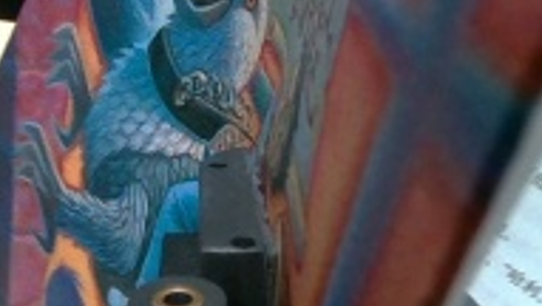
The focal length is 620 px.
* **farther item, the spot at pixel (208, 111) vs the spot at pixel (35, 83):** The spot at pixel (35, 83).
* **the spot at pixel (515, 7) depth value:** 4.3 centimetres.
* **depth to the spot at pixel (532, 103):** 4.3 centimetres.
